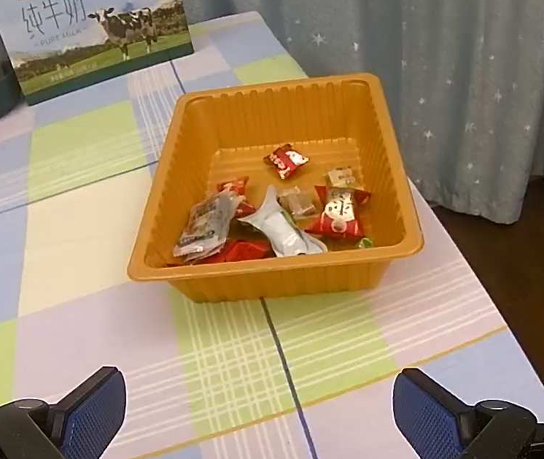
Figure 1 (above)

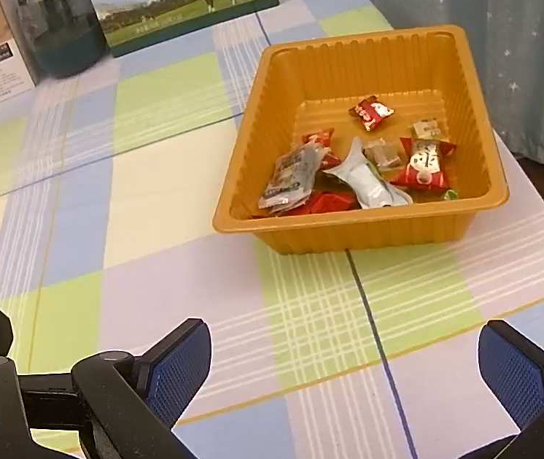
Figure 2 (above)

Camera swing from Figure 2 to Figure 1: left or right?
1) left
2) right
2) right
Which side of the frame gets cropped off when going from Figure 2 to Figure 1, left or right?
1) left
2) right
1) left
